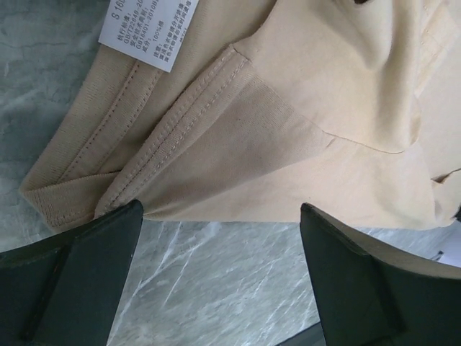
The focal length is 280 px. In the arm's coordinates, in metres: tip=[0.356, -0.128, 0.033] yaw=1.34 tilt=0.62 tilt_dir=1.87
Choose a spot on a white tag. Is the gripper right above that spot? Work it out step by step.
White tag: pixel (145, 29)
Spot straight below the gripper: (203, 191)
Offset right in the picture ≈ -0.019 m
Offset up in the picture ≈ 0.085 m
Picture right, in the arm's axes = (cos(yaw), sin(yaw)) = (cos(1.34), sin(1.34)) = (0.229, 0.973)
Picture up, in the arm's axes = (-sin(yaw), cos(yaw)) = (-0.973, 0.229)
Move = offset right * picture right + offset up * picture up = -0.019 * (0.229, 0.973) + 0.085 * (-0.973, 0.229) = (-0.087, 0.001) m
Target = tip + move = (0.356, -0.128) + (-0.087, 0.001) = (0.269, -0.127) m
Length of the move = sqrt((-0.087)^2 + 0.001^2) = 0.087 m
Lined up (within 0.02 m)? 0.087 >= 0.02, so no
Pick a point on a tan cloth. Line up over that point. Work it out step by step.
Tan cloth: pixel (303, 113)
Spot straight below the gripper: (203, 191)
Offset right in the picture ≈ 0.070 m
Offset up in the picture ≈ 0.034 m
Picture right, in the arm's axes = (cos(yaw), sin(yaw)) = (cos(1.34), sin(1.34)) = (0.229, 0.973)
Picture up, in the arm's axes = (-sin(yaw), cos(yaw)) = (-0.973, 0.229)
Move = offset right * picture right + offset up * picture up = 0.070 * (0.229, 0.973) + 0.034 * (-0.973, 0.229) = (-0.017, 0.076) m
Target = tip + move = (0.356, -0.128) + (-0.017, 0.076) = (0.339, -0.052) m
Length of the move = sqrt((-0.017)^2 + 0.076^2) = 0.078 m
Lined up already (within 0.02 m)? 0.078 >= 0.02, so no
